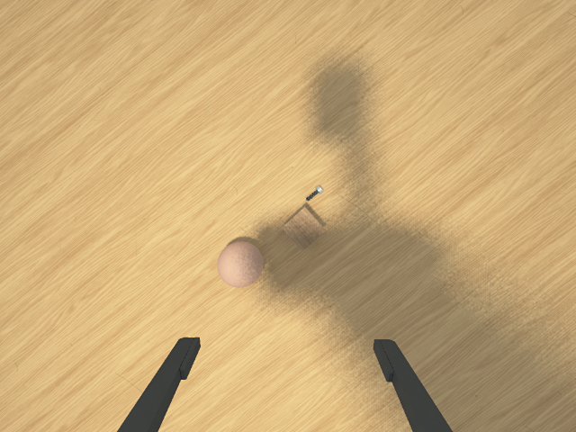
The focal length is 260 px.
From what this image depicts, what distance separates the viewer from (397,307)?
34.3 centimetres

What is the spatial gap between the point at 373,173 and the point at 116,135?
0.357m

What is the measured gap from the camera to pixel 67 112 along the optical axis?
14.01 inches

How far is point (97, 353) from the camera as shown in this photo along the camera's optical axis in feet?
1.153

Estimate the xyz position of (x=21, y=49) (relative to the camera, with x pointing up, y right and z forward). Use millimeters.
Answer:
(233, -375, 358)

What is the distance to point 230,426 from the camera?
0.346m

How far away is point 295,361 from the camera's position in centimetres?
34.5

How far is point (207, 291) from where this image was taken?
13.73 inches

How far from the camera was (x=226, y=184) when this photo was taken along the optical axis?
0.350m

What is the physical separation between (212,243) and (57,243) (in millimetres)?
218

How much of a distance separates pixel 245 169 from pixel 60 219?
0.873 feet

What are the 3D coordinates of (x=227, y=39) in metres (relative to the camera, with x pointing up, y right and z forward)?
(0.244, -0.084, 0.352)

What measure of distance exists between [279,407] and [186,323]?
169 mm

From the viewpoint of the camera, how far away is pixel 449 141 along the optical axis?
343 mm
